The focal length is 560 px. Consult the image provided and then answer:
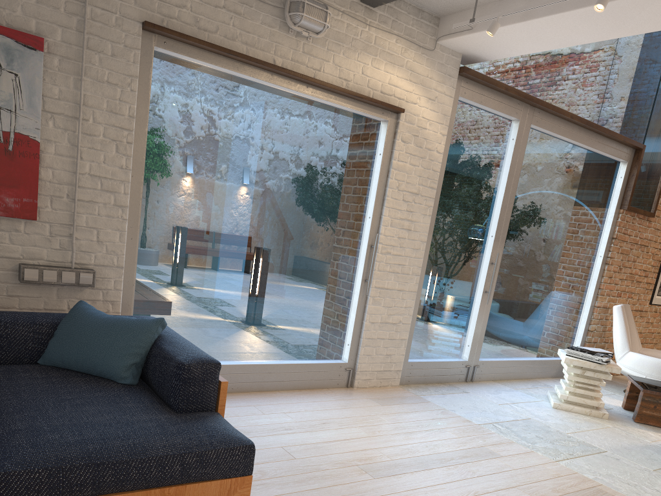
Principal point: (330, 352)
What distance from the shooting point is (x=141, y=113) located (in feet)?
11.2

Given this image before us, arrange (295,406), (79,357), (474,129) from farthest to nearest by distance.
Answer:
(474,129)
(295,406)
(79,357)

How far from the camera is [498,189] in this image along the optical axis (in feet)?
17.8

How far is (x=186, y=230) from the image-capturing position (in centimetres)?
381

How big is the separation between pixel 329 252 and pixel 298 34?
1.54 m

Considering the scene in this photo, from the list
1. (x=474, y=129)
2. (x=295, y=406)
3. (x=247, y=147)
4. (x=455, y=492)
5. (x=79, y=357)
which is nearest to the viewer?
(x=79, y=357)

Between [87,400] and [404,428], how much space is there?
231 cm

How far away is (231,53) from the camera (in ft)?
11.6

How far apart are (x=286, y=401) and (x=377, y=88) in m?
2.46

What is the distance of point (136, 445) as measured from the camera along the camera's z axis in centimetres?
220

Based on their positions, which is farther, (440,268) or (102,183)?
(440,268)

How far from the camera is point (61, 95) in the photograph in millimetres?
3114

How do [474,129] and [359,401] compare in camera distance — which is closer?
[359,401]

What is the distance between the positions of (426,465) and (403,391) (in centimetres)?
165

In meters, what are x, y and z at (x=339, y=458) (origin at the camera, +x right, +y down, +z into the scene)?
(0.06, 0.63, 3.40)

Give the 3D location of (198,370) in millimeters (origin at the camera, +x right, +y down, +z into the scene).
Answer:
(-618, 82, 2636)

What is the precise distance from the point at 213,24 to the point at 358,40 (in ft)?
3.65

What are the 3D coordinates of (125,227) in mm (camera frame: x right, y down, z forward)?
(-1272, -777, 3492)

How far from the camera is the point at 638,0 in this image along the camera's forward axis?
10.6 ft

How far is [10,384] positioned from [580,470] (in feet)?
11.4

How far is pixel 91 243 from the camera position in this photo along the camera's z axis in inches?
134

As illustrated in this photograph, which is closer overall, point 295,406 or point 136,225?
point 136,225

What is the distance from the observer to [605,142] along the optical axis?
6.07 meters
